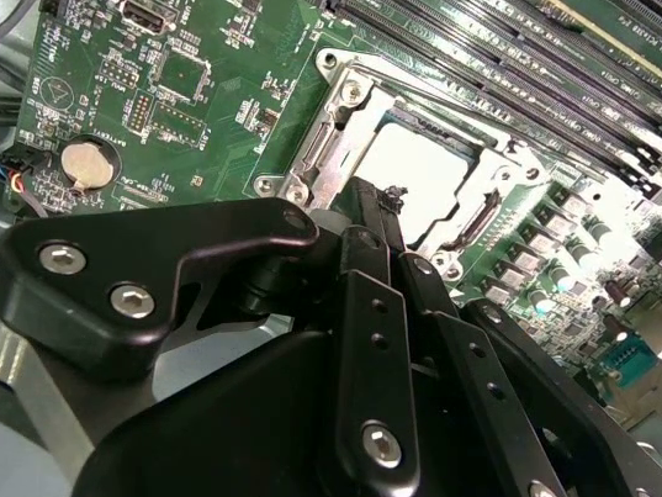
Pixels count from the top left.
The camera is separated from the cpu cover at column 342, row 98 by 17.6 cm.
By my estimate, the point at column 591, row 459 is 8.7 cm from the camera.
The point at column 25, row 144 is farther from the camera than the point at column 100, row 400 by 12.3 cm.
